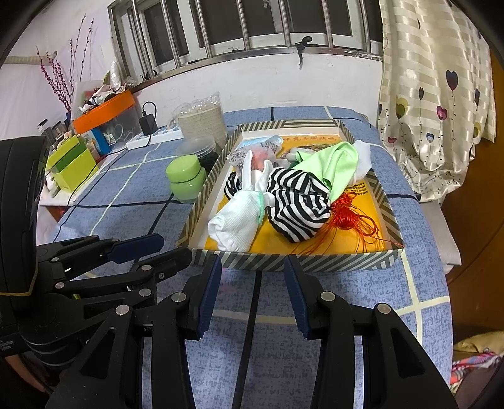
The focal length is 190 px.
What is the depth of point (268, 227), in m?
0.224
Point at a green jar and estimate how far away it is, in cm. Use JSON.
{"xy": [186, 175], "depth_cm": 25.4}
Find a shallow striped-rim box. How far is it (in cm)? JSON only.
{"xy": [384, 259], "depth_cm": 14.5}
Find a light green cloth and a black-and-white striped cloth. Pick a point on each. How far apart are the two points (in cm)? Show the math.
Light green cloth: pixel (333, 165), depth ~ 19.0 cm
Black-and-white striped cloth: pixel (301, 208), depth ~ 18.6 cm
Offset in the image plane ~ 6.0 cm
Depth offset = 19.0 - 18.6 = 0.4 cm
Total distance = sqrt(offset in the image plane**2 + depth offset**2) = sqrt(6.0**2 + 0.4**2) = 6.0 cm
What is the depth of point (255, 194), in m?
0.195
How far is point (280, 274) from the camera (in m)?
0.185
